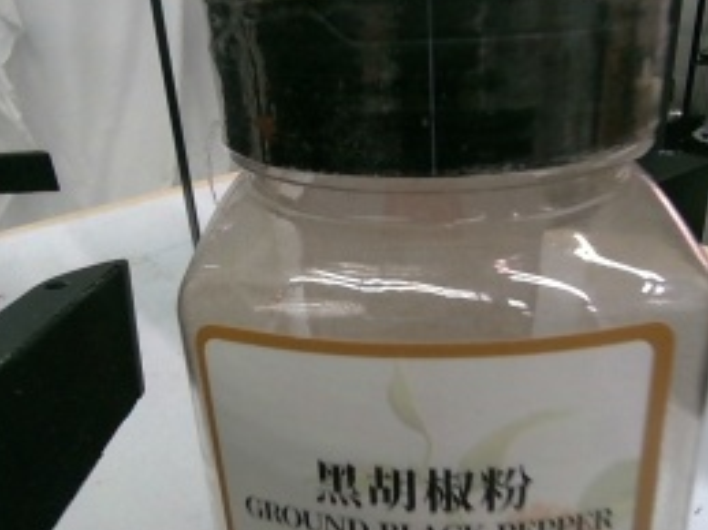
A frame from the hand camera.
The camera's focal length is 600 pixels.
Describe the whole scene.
A clear plastic container of greyish powder with a black lid fills much of the view, its white label edged in orange-brown and printed with Chinese characters and English text for ground black pepper. A black gripper finger reaches in from the left. Behind are a white surface, a pale sheet-like backdrop and some thin dark rods.
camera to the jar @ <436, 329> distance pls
Approx. 6.5 cm
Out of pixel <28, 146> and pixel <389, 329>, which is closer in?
Pixel <389, 329>
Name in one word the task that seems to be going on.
Grasping
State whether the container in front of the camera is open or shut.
Shut
